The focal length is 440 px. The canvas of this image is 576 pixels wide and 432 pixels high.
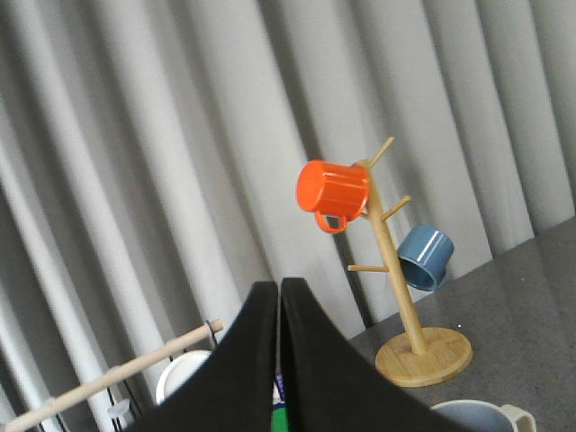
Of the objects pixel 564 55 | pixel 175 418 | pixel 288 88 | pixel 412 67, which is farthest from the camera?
pixel 564 55

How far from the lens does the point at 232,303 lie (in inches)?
25.89

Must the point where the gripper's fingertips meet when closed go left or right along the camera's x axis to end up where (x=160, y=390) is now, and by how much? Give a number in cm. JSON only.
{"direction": "left", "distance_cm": 12.3}

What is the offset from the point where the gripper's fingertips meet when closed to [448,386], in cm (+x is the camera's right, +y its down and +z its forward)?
(19.5, 19.5, 42.6)

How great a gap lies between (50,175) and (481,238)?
746 millimetres

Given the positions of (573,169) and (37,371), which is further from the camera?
(573,169)

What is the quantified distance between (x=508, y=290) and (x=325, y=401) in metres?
0.765

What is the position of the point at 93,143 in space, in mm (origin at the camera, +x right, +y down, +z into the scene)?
(-266, -74, 612)

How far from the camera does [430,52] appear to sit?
790mm

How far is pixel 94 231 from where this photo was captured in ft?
2.007

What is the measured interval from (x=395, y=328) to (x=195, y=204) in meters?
0.380

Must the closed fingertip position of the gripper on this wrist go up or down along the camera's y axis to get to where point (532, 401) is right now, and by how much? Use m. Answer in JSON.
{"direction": "down", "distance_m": 0.181}

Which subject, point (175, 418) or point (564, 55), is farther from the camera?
point (564, 55)

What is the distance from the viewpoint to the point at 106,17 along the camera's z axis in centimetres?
62.5

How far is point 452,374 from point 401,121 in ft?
1.437

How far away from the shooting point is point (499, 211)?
0.880 metres

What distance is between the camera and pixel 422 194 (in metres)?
0.826

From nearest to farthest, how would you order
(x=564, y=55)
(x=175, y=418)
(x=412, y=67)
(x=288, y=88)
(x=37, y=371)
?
(x=175, y=418) < (x=37, y=371) < (x=288, y=88) < (x=412, y=67) < (x=564, y=55)

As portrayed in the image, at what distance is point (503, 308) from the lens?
0.677m

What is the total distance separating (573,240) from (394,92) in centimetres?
43.1

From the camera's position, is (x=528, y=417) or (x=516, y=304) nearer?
(x=528, y=417)

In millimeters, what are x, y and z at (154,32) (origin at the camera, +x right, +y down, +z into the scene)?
(-189, -234, 635)

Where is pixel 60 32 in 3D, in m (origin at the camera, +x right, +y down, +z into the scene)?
(-0.306, -0.223, 0.605)

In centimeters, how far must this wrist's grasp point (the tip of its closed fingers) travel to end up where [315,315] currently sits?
2.8

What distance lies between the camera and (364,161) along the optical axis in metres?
0.590

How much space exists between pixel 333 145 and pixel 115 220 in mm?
360

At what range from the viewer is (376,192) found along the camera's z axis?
1.945 feet
